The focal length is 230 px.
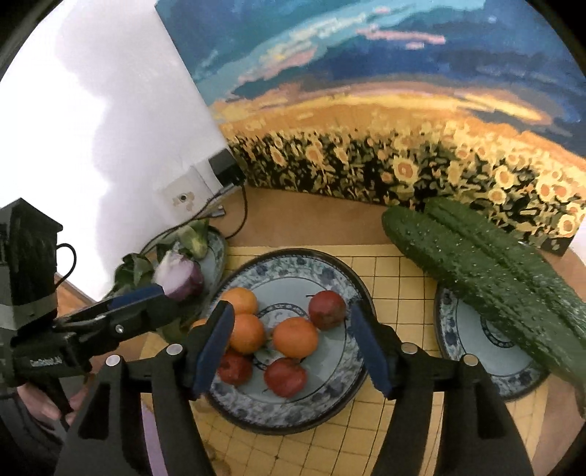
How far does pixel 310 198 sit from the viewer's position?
31.3 cm

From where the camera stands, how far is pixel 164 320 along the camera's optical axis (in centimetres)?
11.5

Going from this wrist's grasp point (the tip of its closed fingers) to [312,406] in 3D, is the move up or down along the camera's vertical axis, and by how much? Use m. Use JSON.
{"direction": "down", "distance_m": 0.084}

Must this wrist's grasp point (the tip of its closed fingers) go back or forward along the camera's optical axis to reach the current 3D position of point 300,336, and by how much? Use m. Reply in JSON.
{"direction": "forward", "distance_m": 0.026}

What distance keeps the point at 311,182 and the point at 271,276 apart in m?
0.143

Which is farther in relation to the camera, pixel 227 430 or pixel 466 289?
pixel 227 430

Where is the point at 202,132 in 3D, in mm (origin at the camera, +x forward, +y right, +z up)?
(317, -150, 186)

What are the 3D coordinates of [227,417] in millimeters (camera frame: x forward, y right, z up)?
(140, -55, -142)

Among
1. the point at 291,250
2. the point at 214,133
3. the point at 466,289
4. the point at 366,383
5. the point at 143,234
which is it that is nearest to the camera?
the point at 466,289

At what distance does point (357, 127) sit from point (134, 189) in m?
0.366

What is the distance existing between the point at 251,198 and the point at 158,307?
0.282 metres

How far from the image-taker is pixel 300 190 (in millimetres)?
325

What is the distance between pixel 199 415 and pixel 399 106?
0.342 m

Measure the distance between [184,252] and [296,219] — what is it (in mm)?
163

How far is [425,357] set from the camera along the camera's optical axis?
64mm

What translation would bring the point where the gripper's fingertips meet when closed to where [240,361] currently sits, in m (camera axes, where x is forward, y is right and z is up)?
(0.034, -0.045, -0.059)

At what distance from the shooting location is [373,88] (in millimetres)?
149

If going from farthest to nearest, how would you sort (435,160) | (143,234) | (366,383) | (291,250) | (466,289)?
1. (143,234)
2. (291,250)
3. (435,160)
4. (366,383)
5. (466,289)

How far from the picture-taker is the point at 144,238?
0.378m

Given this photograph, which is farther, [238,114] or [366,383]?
[238,114]

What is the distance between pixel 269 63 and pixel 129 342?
427 mm

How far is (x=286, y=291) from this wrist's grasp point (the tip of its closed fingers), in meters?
0.090

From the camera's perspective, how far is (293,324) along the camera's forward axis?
0.531 feet

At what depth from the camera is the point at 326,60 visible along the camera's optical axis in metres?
0.149

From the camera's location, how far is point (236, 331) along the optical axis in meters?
0.172

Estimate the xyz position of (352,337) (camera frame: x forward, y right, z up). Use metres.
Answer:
(0.164, 0.047, -0.073)

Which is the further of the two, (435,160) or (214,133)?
(214,133)
